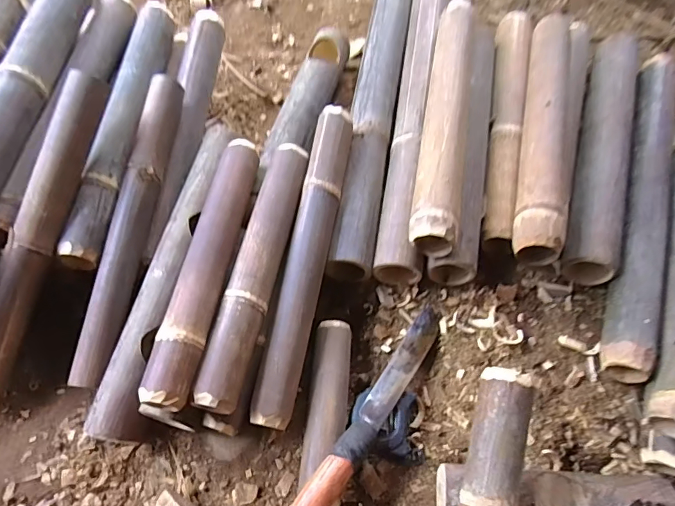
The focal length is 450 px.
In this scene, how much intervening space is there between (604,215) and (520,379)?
0.310 metres

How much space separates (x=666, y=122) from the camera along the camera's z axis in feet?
2.476

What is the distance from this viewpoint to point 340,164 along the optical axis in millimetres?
682

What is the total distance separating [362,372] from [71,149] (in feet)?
1.657

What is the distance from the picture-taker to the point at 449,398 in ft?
1.973

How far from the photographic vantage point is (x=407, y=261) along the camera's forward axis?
62.6 cm

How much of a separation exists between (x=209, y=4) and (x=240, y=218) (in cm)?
58.8

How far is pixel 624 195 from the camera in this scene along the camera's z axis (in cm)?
67.0

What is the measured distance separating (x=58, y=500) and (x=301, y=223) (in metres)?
0.486

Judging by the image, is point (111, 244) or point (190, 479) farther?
point (111, 244)

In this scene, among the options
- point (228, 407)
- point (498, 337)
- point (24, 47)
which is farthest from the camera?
point (24, 47)

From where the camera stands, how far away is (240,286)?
0.568 metres

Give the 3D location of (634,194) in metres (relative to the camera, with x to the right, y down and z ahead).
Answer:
(0.445, -0.082, 0.687)

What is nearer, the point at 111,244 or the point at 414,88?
the point at 111,244

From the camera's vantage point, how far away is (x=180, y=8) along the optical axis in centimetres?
101.1

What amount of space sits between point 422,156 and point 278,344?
33.9cm

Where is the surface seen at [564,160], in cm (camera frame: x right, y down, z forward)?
(34.2, -13.4, 69.7)

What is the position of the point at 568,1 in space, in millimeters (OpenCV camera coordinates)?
(457, -488, 959)

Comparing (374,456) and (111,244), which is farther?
(111,244)

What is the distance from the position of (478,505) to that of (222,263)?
416mm

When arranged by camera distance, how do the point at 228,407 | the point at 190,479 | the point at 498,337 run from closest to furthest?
1. the point at 228,407
2. the point at 190,479
3. the point at 498,337

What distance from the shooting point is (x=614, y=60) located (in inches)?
31.08

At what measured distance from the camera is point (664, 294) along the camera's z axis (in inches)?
24.02
